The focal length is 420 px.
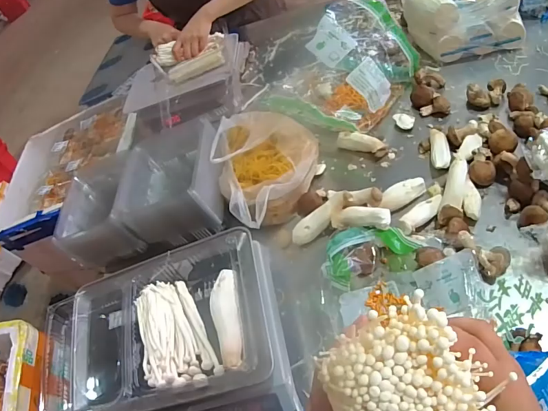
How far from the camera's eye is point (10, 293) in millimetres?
2120

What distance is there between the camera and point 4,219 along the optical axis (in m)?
1.24

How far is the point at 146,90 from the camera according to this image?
1032mm

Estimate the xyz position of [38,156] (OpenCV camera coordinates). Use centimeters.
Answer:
(-86.4, -21.6, 138.2)

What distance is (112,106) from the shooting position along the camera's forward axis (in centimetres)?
127.7

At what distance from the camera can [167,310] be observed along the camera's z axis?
53.9 centimetres

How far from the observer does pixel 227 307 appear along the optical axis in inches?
20.08

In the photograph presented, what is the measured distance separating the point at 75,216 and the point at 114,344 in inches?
14.56

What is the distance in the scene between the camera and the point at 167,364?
482 millimetres

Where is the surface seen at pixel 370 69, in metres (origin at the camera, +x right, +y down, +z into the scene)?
(0.179, -0.270, 0.779)

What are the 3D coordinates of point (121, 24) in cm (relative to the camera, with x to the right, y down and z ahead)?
(-44.1, -54.0, 109.3)

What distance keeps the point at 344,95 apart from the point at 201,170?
380mm

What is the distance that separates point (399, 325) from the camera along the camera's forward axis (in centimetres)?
23.6

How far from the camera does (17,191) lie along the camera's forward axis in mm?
1316
